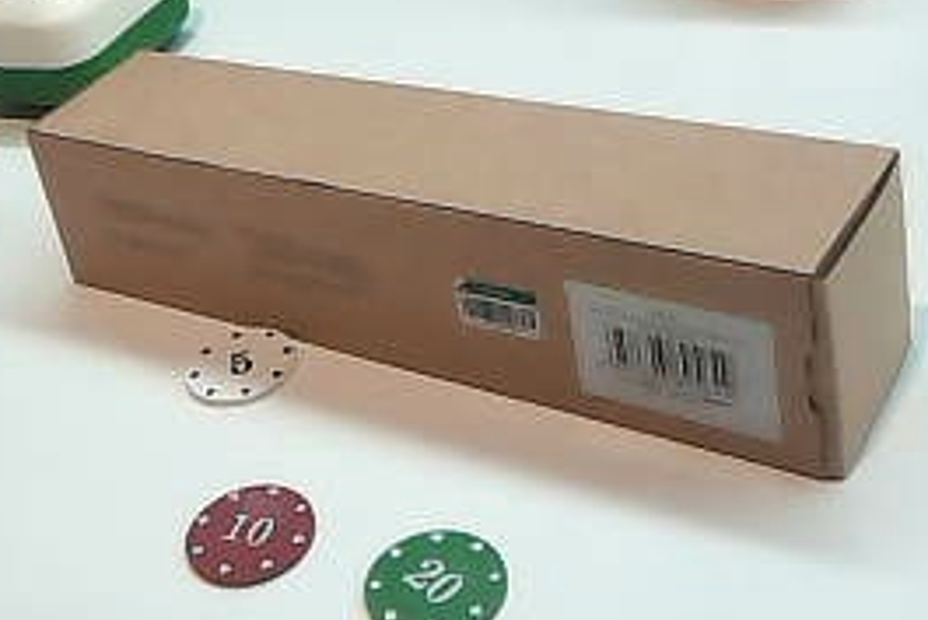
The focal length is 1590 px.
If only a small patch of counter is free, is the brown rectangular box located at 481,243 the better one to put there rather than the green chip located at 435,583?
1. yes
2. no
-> 2
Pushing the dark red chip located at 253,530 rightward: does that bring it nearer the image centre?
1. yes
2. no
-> 1
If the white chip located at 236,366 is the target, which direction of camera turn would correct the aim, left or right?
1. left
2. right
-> 1
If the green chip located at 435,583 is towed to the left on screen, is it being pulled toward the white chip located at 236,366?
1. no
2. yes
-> 2
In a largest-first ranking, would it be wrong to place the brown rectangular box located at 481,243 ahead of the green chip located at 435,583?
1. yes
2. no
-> 2
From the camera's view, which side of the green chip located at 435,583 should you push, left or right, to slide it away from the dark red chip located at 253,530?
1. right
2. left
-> 2
